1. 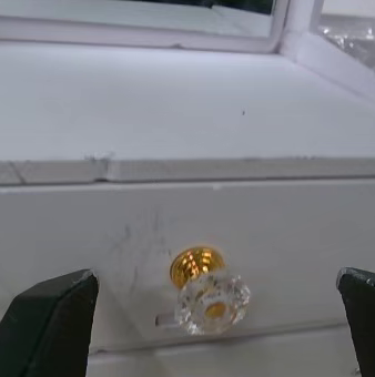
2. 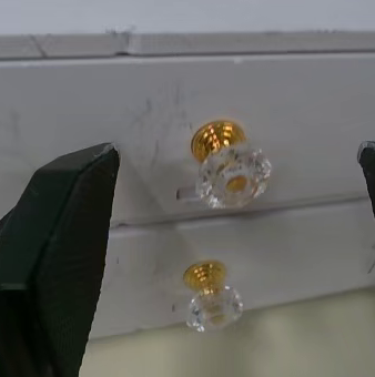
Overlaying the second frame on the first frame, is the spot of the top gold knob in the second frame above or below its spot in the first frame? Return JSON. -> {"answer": "above"}
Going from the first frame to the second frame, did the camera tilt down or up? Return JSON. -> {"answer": "down"}
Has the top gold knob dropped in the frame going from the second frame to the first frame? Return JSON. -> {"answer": "yes"}
